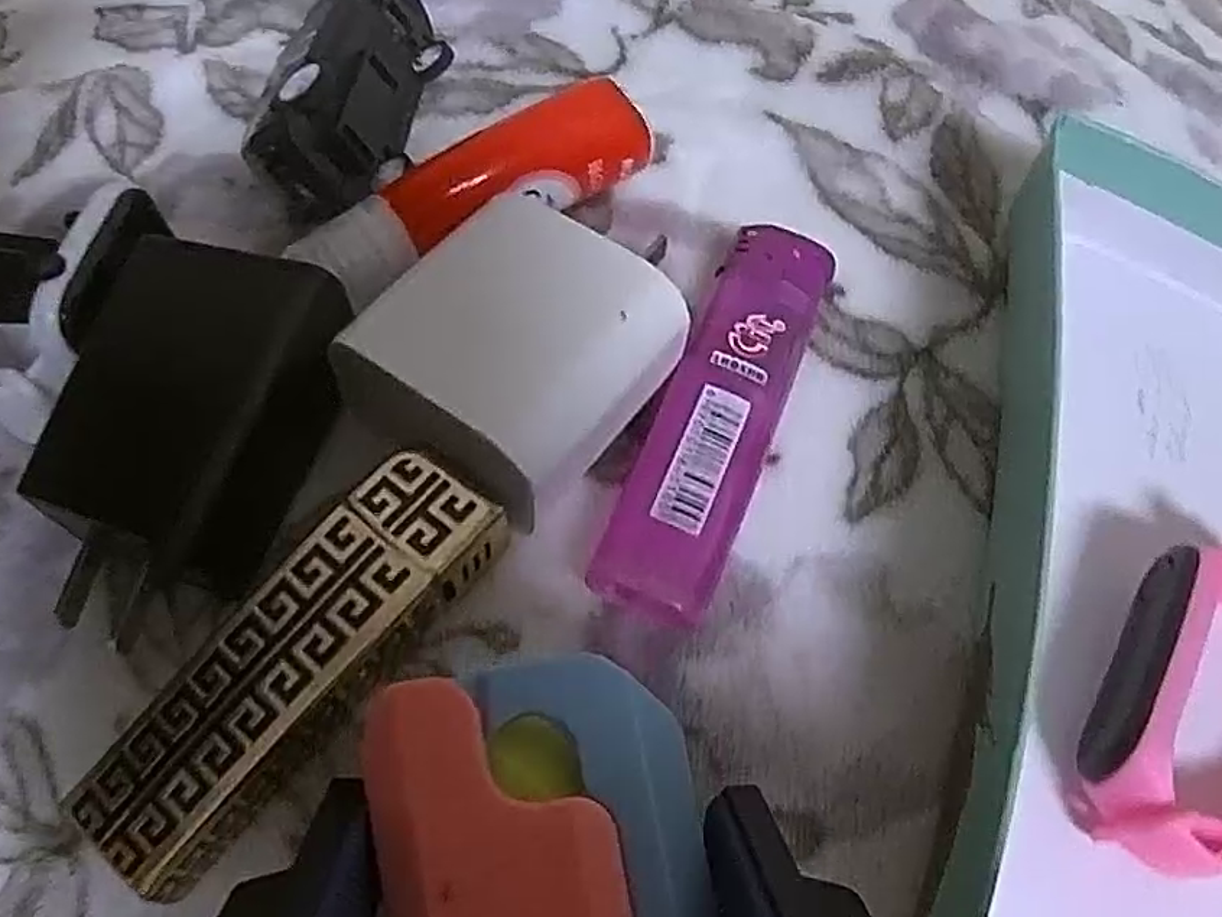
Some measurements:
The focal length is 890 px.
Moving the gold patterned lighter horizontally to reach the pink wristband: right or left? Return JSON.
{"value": "right"}

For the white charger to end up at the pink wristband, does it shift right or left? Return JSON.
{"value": "right"}

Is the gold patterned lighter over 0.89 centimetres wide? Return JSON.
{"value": true}

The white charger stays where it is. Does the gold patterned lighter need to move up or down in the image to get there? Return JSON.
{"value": "up"}

